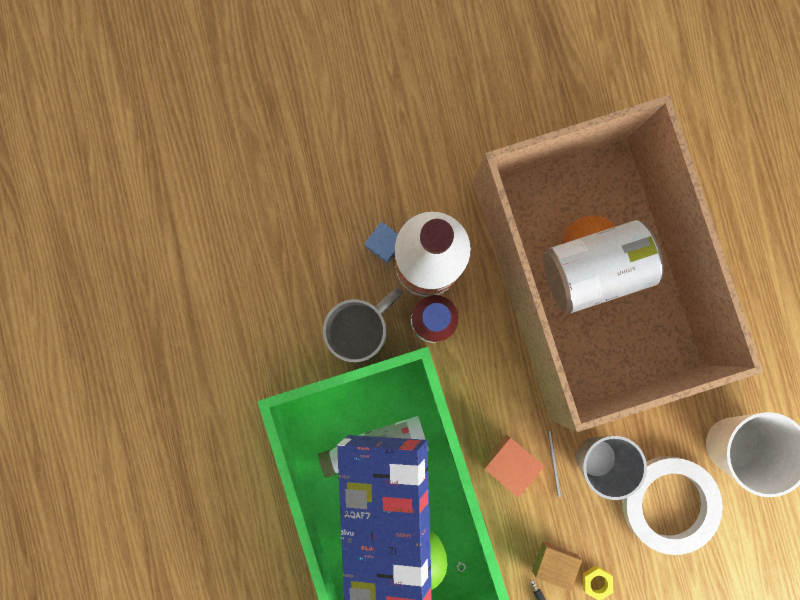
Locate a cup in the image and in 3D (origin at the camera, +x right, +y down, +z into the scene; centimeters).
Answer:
(758, 452), at (42.3, 18.0, 112.4)

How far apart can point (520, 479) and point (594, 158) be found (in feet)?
1.29

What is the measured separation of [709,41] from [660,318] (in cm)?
34.4

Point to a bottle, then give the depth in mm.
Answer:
(431, 253), 867 mm

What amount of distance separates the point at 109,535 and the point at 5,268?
1.124 feet

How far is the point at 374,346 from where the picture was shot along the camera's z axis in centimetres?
113.6

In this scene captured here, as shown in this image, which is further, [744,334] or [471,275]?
[471,275]

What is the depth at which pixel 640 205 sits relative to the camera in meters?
1.15

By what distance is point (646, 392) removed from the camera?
104.8 centimetres

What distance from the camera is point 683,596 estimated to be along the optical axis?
1124 millimetres

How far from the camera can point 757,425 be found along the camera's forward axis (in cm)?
110.7

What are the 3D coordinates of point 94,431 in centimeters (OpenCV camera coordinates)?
(-36.4, 15.7, 113.4)

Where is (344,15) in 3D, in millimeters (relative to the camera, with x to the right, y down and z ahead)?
(-68, -347, 1161)

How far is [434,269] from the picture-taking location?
0.92 meters

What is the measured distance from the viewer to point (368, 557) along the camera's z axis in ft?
3.35

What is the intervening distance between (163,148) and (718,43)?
2.250 feet

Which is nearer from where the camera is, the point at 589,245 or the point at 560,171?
the point at 589,245

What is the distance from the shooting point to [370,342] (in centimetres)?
113.6

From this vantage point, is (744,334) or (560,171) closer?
(744,334)
